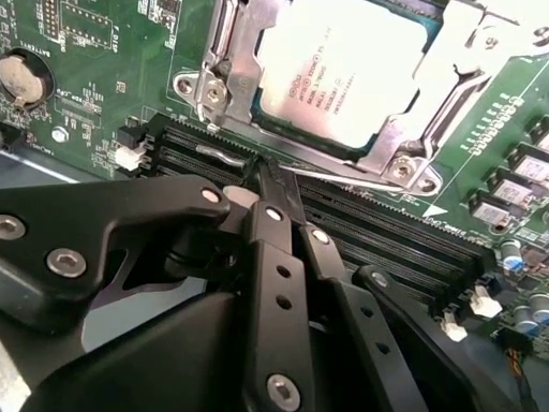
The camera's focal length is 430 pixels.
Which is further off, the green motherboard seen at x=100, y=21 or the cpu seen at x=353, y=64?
green motherboard

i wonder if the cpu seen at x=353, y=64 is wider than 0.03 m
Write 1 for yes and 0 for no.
1

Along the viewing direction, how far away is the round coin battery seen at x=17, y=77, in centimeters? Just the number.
16.9

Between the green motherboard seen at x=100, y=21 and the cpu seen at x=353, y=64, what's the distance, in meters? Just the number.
0.090

